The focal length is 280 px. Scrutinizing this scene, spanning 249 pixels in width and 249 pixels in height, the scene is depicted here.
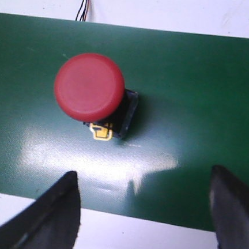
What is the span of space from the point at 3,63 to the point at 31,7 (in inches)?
4.69

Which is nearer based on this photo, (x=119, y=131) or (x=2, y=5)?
(x=119, y=131)

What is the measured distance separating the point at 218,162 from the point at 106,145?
0.279ft

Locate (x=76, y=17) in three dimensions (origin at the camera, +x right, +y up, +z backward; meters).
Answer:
(-0.053, 0.120, -0.317)

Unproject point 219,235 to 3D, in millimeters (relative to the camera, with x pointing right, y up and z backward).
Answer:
(36, -42, -106)

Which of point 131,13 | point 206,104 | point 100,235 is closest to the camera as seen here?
point 206,104

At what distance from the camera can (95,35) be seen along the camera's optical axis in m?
0.236

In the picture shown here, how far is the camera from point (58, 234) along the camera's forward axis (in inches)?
3.64

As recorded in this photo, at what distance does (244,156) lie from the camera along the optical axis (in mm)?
201

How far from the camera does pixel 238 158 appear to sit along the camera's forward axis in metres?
0.201

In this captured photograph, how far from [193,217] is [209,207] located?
0.043 ft

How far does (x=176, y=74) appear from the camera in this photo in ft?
0.720

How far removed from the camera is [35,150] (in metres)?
0.228

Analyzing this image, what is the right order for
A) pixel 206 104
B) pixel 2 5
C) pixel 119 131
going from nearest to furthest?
pixel 119 131 → pixel 206 104 → pixel 2 5

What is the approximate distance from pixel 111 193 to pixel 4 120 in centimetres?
10.4

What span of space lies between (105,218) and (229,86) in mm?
166

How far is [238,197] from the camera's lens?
0.087 metres

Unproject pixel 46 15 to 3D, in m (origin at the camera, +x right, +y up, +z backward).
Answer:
(-0.088, 0.123, -0.324)

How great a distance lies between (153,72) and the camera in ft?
0.731

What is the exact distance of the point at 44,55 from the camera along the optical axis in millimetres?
241

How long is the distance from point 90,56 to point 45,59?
0.106 meters

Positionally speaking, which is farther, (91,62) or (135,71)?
(135,71)

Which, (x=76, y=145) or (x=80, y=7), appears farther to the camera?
(x=80, y=7)
